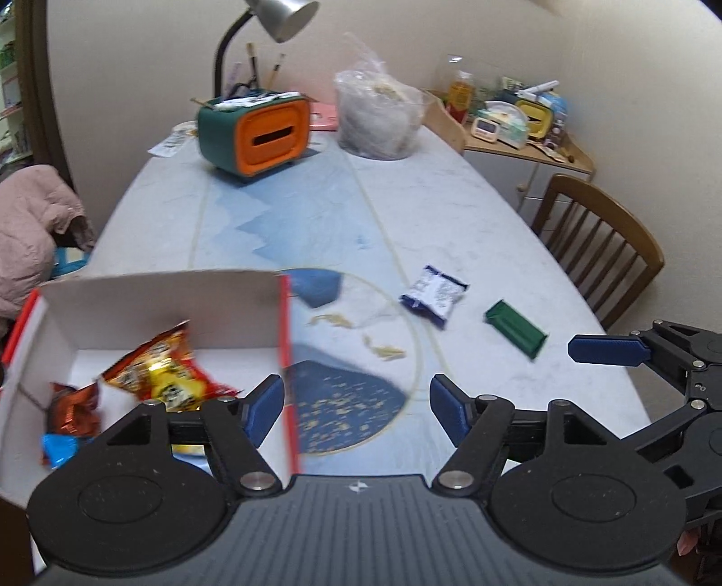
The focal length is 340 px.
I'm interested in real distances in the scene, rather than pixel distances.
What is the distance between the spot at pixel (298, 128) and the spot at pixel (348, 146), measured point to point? 6.3 inches
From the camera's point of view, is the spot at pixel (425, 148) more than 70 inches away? no
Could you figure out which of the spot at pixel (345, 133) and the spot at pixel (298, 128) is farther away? the spot at pixel (345, 133)
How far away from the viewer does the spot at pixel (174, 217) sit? 19.5 inches
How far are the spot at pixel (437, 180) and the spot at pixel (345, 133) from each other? 9.3 inches
